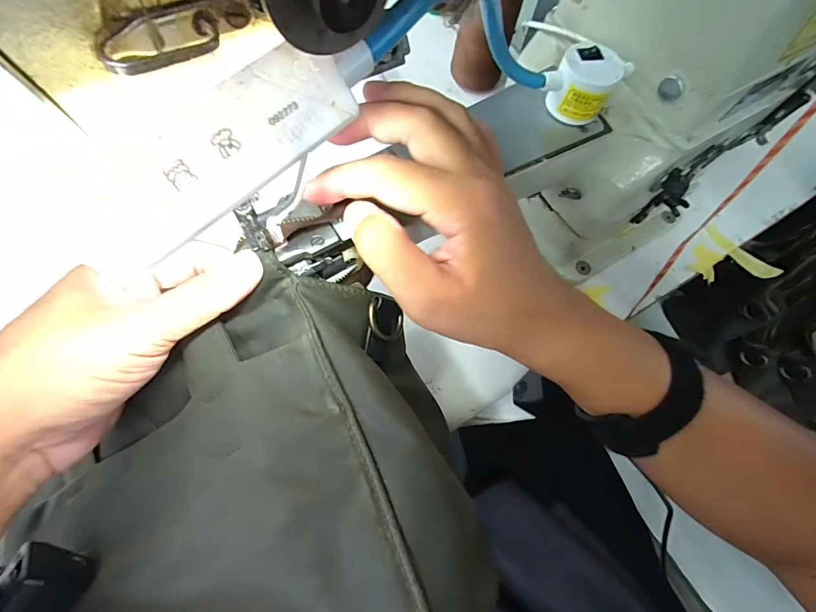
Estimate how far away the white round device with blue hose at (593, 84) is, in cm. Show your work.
Opposite edges: (607, 47), (553, 117)
Real size ≈ 5.5 cm
Size in pixels = √((607 − 553)² + (117 − 47)²) = 88 px
Focal length ≈ 390 px
Depth = focal length × real size ÷ size in pixels = 390 × 5.5 ÷ 88 = 24.4 cm
